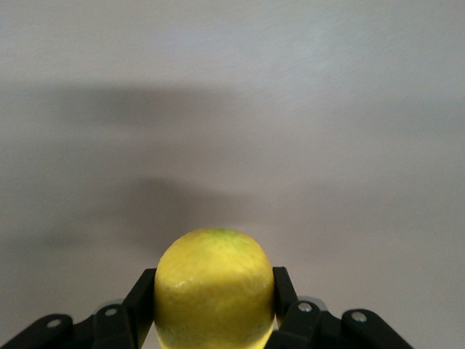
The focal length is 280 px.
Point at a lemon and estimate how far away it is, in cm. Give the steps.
Location: (215, 280)
Edges: (155, 288), (273, 288)
Size in pixels = 273 − 155 = 118 px
True size ≈ 5.6 cm
Distance from the camera = focal length × true size / size in pixels = 280 × 5.6 / 118 = 13.3 cm
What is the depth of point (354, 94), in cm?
23.2
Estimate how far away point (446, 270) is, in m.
0.297
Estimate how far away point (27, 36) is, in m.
0.206
